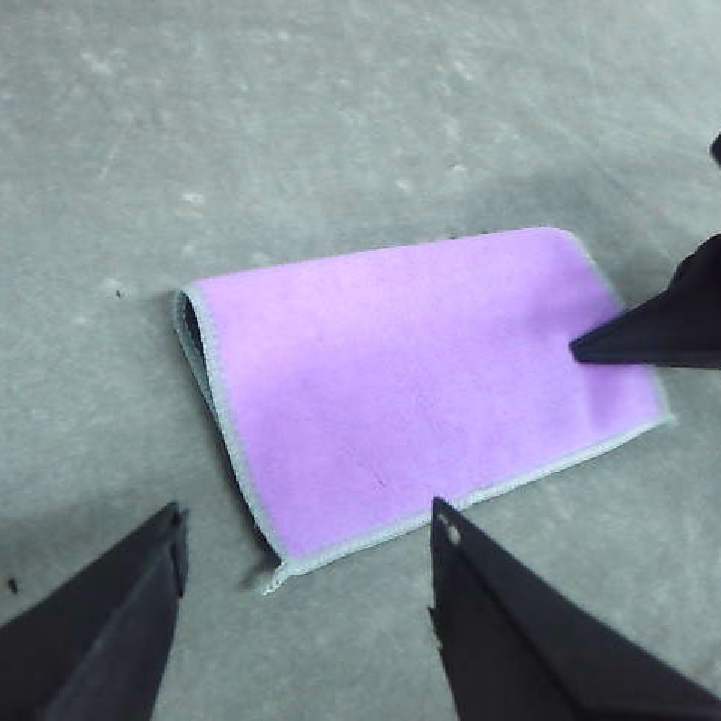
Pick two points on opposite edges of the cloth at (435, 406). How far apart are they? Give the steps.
Real size ≈ 12.8 cm
Edges: (378, 250), (470, 501)
Apparent size = √((470 - 378)² + (501 - 250)²) = 267 px
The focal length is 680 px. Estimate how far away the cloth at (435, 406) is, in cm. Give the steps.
Distance = focal length × real size / apparent size = 680 × 12.8 / 267 = 32.6 cm
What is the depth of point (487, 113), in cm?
46.5
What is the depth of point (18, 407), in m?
0.26
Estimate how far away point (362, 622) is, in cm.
26.9
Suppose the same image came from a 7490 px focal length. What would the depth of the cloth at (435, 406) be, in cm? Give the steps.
Distance = focal length × real size / apparent size = 7490 × 12.8 / 267 = 359.1 cm
